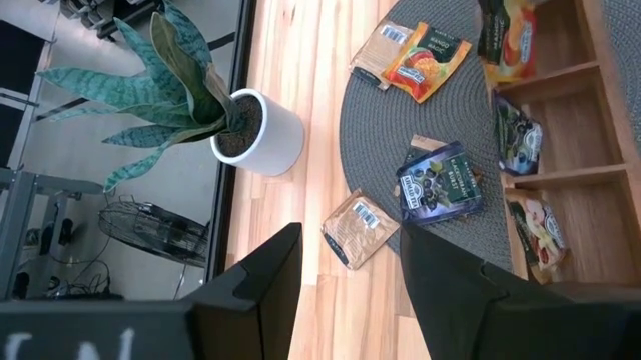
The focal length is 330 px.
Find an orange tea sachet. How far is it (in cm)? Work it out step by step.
Pixel: (433, 54)
Edge pixels: (405, 91), (446, 34)
Apparent span = √((446 - 405)² + (91 - 34)²) = 70 px
Actual span ≈ 7.1 cm
Distance from the camera = focal length × actual span / apparent span = 330 × 7.1 / 70 = 33.5 cm
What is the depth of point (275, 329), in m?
0.07
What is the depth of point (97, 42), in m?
3.08
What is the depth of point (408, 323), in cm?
30.6
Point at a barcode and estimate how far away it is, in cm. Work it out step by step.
Pixel: (368, 218)
Edge pixels: (355, 205), (376, 225)
Apparent span = √((376 - 355)² + (225 - 205)²) = 29 px
Actual span ≈ 3.0 cm
Distance from the camera = focal length × actual span / apparent span = 330 × 3.0 / 29 = 34.1 cm
